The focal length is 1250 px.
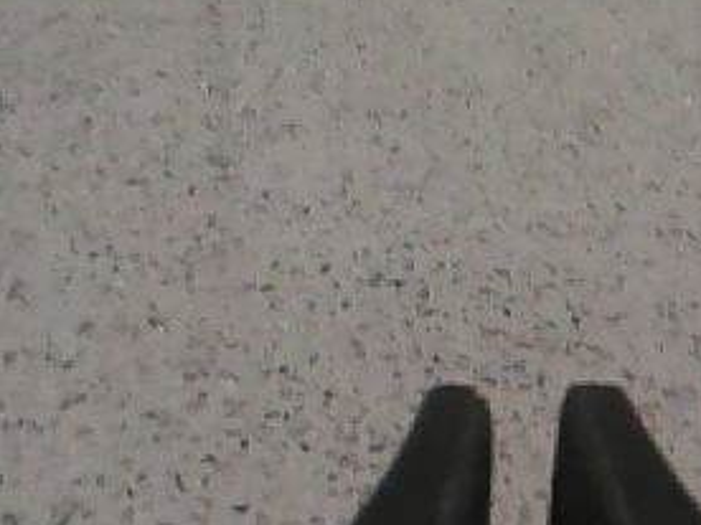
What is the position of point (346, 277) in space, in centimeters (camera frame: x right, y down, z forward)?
(-0.1, 0.3, 25.6)

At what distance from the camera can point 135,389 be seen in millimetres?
229

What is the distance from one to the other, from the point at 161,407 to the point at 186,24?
0.519ft

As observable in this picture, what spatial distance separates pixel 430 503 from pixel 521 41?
27.4 cm

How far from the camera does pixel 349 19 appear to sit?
1.183 ft

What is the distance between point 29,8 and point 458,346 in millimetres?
185

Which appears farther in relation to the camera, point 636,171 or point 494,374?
point 636,171

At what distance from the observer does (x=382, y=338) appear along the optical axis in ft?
0.787

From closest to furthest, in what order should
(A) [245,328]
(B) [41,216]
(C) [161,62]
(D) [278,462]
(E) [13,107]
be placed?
1. (D) [278,462]
2. (A) [245,328]
3. (B) [41,216]
4. (E) [13,107]
5. (C) [161,62]

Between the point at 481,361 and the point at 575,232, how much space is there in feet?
0.162

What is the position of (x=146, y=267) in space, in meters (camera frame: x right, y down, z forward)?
(-0.040, 0.001, 0.258)

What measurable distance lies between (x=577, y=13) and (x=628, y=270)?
0.434 feet

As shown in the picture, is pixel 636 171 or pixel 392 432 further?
pixel 636 171

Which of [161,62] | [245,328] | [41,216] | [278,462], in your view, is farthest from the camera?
[161,62]

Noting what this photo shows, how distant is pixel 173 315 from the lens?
246 mm

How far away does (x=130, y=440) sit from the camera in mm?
219

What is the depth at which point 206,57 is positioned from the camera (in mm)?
337

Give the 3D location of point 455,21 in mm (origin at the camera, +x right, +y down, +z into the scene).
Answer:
(30, -70, 361)

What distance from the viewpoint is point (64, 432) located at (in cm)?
22.1

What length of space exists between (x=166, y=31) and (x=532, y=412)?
17.5cm

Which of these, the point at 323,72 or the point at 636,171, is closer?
the point at 636,171

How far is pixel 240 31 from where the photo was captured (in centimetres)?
35.1

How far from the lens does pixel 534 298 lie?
0.250 m
